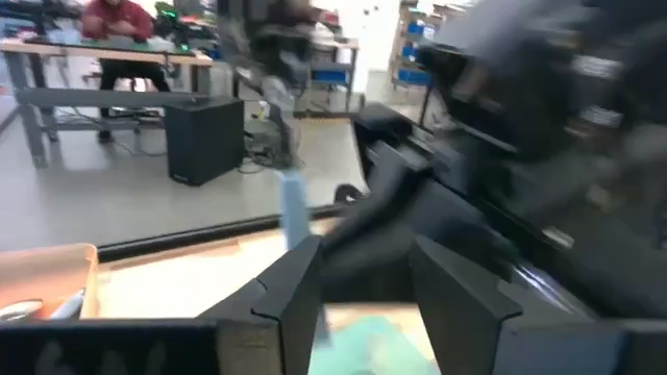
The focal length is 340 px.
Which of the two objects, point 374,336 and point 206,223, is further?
point 206,223

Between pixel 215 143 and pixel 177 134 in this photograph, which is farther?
pixel 215 143

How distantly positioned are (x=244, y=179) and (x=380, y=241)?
263.8cm

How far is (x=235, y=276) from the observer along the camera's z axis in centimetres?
46.6

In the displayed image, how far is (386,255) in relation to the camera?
0.437ft

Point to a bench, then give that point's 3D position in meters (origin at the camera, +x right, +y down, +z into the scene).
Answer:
(115,50), at (-1.427, -0.904, 2.153)

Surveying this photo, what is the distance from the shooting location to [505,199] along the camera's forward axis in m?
0.130

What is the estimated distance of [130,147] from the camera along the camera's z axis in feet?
9.489

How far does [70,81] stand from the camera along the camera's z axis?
2600mm

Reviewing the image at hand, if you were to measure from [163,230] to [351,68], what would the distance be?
3870mm

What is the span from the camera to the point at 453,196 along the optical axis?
140 millimetres

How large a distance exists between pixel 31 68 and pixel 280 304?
3.176 m

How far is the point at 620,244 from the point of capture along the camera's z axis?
0.096 meters

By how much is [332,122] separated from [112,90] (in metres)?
2.713

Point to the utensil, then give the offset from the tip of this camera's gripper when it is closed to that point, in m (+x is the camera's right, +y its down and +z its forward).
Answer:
(292, 208), offset (-0.027, -0.012, 0.016)

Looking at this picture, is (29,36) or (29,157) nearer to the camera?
(29,36)

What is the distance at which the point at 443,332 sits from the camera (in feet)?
0.267

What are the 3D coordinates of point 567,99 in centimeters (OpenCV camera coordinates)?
(7.4, -2.9, 10.7)

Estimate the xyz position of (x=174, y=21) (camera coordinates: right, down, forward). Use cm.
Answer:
(-135.9, -142.2, 280.7)
